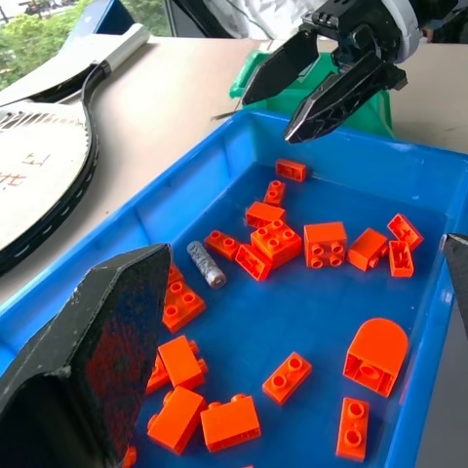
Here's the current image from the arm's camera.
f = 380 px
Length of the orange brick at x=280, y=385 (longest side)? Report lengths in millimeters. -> 29 millimeters
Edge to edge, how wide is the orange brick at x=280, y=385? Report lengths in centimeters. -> 1.6 centimeters
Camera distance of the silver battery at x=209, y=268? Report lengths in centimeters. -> 28.4 centimeters
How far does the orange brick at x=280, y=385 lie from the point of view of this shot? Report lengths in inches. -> 8.8 inches
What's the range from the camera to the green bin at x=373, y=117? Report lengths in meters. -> 0.351 meters
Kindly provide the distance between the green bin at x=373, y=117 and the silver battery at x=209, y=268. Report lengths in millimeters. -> 205 millimeters
